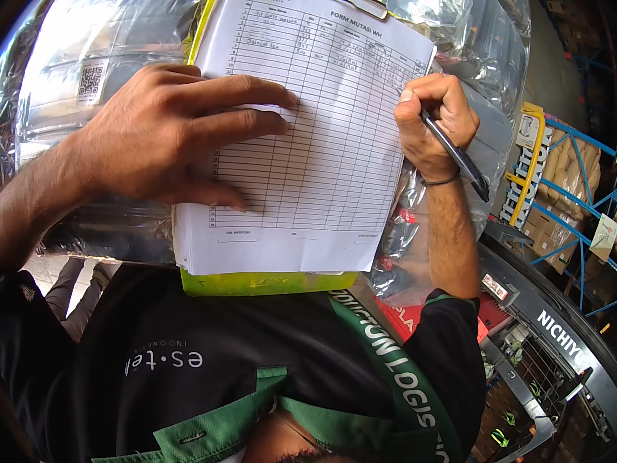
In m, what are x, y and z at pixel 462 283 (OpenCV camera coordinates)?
(0.228, 0.077, 0.293)

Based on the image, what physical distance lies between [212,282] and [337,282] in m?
0.161

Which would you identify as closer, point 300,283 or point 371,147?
point 371,147

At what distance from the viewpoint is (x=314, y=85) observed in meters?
0.170

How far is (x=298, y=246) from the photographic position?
24.5cm

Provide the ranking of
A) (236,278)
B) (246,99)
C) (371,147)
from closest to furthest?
(246,99) → (371,147) → (236,278)

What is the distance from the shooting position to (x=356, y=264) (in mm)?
285

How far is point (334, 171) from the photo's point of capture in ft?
0.699

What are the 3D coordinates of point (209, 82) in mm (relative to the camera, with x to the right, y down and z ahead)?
(-56, -83, 106)

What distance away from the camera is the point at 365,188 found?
9.26 inches

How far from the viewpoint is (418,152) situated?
0.208 metres

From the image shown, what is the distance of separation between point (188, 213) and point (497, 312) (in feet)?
6.544

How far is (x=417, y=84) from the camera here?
173 mm

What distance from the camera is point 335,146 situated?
7.92 inches

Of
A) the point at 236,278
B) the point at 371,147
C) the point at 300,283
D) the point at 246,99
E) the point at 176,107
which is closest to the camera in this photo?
the point at 176,107

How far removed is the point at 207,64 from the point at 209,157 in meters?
0.075

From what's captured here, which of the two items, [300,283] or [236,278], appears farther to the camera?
[300,283]

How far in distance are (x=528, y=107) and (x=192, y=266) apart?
417.9 centimetres

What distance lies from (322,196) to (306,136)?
2.35 inches

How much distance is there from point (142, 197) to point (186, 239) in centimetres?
7.2

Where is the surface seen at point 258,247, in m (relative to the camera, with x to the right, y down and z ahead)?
(-0.049, 0.016, 0.232)

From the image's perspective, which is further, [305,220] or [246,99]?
[305,220]

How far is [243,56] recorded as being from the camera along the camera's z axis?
0.454ft
